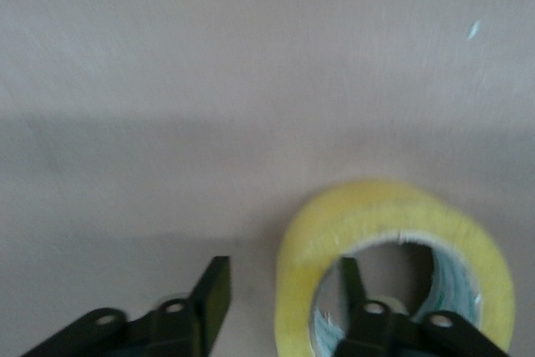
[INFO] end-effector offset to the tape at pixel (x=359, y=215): Right: 3.2 cm, up: 3.7 cm, back: 0.7 cm
